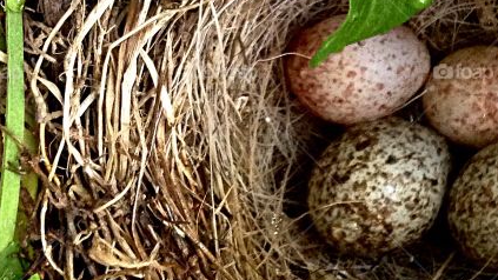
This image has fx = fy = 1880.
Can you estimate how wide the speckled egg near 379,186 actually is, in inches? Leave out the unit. 0.7
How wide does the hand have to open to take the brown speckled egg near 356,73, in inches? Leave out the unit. 0.6
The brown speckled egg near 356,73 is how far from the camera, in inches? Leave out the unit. 9.7
